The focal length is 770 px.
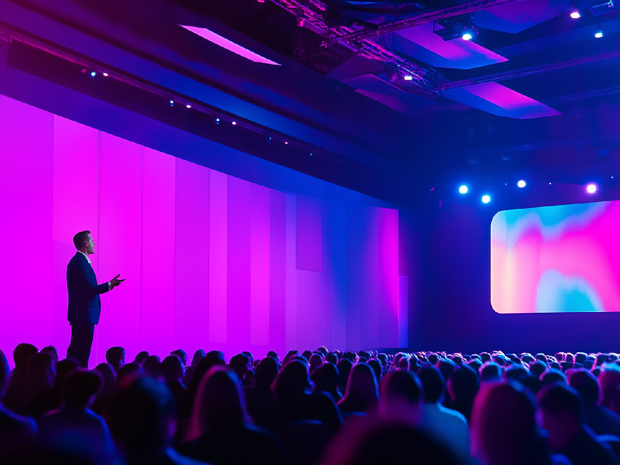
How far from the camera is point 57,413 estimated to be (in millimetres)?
3554

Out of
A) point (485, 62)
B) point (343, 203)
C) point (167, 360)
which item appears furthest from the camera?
point (343, 203)

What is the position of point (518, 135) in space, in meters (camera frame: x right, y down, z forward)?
(4.58, -2.12, 16.67)

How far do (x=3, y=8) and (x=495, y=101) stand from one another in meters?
9.34

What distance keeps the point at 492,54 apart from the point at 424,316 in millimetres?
7958

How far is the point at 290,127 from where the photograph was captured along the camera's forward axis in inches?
551

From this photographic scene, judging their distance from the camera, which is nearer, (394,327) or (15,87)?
(15,87)

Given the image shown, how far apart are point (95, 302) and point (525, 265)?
12.8 metres

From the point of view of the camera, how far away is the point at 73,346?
25.3 ft

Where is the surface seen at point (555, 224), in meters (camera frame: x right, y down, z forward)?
(5.80, -0.18, 17.95)

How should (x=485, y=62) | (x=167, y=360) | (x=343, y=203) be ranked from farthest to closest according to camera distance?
(x=343, y=203) → (x=485, y=62) → (x=167, y=360)

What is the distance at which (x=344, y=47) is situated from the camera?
12047 millimetres

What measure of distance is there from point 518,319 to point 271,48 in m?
9.68

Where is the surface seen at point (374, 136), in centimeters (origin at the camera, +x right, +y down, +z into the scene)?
(133, -199, 1581)

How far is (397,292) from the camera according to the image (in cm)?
1883

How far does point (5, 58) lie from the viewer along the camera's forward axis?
10.5m

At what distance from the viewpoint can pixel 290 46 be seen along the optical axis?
40.4 ft

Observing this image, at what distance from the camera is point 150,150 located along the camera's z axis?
13254mm

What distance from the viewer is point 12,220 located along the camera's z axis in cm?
1082

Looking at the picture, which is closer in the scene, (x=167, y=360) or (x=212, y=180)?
(x=167, y=360)

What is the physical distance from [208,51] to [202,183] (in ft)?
10.5

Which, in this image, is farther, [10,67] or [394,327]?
[394,327]

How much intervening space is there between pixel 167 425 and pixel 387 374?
2.19 m
